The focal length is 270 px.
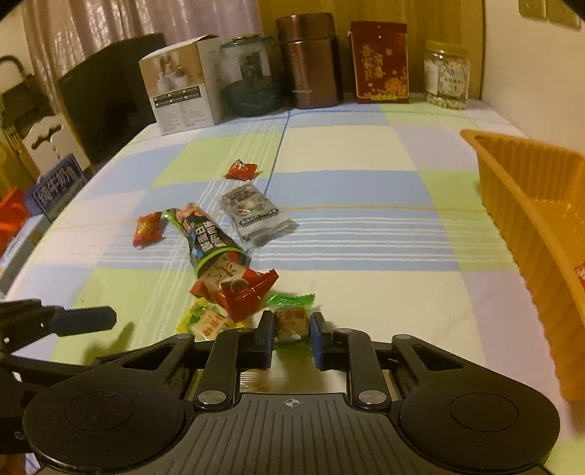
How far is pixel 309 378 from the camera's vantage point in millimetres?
147

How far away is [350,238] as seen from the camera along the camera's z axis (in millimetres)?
221

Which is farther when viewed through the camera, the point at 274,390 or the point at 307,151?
the point at 307,151

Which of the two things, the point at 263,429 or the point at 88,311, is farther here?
the point at 88,311

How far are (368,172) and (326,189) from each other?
57 mm

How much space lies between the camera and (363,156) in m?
0.315

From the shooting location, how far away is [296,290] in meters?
0.193

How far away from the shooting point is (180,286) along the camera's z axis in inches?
8.37

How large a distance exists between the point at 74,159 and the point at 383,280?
3.262 ft

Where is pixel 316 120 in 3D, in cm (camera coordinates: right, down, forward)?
(4.2, -22.4, 42.4)

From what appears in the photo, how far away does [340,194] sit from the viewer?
0.266 meters

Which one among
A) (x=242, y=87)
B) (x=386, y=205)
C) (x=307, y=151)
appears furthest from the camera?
(x=242, y=87)

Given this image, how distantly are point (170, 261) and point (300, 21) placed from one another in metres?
0.450

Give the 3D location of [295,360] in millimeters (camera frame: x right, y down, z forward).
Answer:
(2, 65, 155)

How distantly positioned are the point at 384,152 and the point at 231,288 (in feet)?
0.861

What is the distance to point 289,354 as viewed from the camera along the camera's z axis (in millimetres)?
158

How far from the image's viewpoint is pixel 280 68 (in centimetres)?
44.0

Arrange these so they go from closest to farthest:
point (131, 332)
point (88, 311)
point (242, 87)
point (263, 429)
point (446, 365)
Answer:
point (263, 429) < point (446, 365) < point (88, 311) < point (131, 332) < point (242, 87)

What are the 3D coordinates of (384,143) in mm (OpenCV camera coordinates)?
(126, -149, 336)

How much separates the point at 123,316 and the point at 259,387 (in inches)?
5.32

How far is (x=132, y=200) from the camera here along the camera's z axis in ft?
1.080

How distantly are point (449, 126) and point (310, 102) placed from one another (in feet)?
0.843

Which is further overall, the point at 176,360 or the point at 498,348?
the point at 498,348
